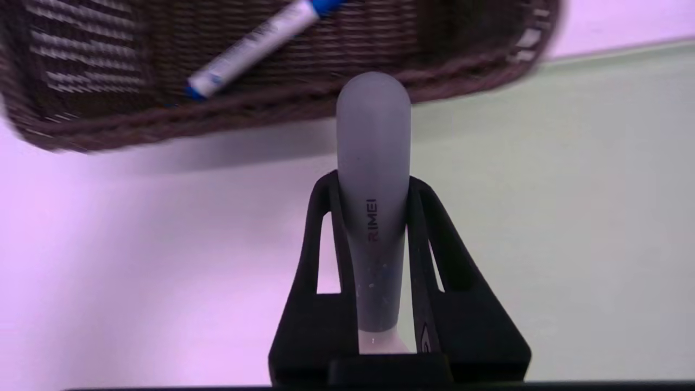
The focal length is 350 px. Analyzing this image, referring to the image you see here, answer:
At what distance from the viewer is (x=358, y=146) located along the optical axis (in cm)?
11.1

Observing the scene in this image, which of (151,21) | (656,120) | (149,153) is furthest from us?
(149,153)

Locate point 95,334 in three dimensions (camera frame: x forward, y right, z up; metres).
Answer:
(0.309, -0.224, -0.122)

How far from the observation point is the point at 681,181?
0.223m

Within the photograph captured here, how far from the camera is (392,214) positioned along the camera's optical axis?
120 mm

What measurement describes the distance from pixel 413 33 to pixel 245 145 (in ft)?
0.495

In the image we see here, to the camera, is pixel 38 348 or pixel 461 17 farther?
pixel 38 348

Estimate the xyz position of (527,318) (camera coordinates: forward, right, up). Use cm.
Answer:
(24.2, 12.6, -8.4)

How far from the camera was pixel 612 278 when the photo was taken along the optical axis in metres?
0.232

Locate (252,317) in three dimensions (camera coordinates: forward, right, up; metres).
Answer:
(0.282, -0.076, -0.097)

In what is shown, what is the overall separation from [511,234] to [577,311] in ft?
0.220

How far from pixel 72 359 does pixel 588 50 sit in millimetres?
485

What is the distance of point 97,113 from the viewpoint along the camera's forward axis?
22.4 cm

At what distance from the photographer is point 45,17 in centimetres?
21.2

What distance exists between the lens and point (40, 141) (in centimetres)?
19.4

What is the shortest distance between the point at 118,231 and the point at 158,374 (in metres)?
0.129

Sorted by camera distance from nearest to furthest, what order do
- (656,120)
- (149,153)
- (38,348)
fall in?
(656,120)
(149,153)
(38,348)

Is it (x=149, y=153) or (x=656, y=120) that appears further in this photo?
(x=149, y=153)

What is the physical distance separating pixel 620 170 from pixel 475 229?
100mm

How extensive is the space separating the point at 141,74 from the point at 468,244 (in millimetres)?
275

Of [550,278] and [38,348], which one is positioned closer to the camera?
[550,278]

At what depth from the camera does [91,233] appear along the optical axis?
0.307 m

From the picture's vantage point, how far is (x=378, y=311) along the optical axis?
5.30 inches
